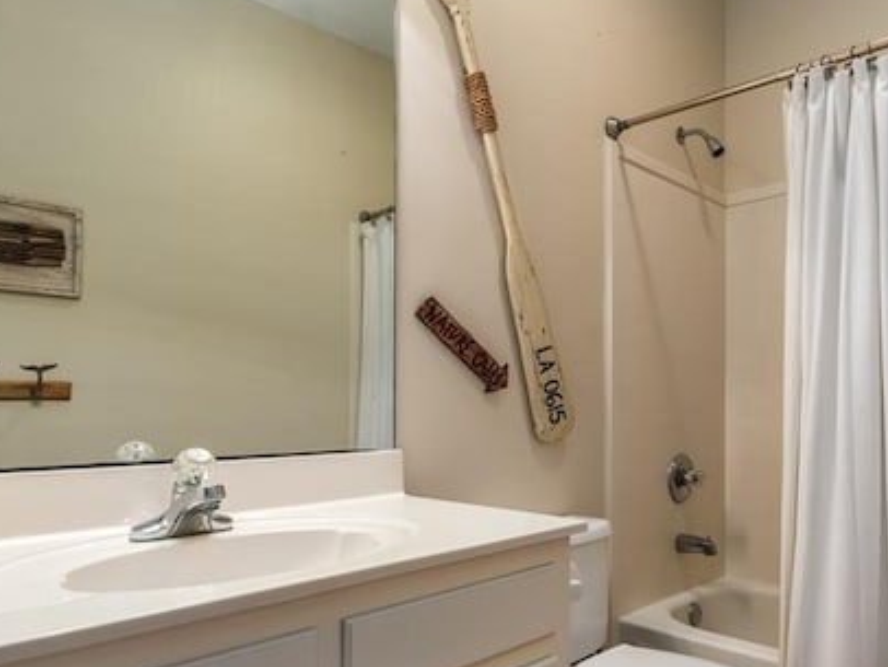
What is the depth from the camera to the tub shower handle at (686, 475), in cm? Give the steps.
Edge pixels: (683, 452), (683, 503)
Physical size parallel to the image plane: about 16.8 cm
Apparent size = 503 - 452 = 51 px
Focal length: about 670 px
Depth = focal length * physical size / apparent size = 670 * 16.8 / 51 = 220.7 cm
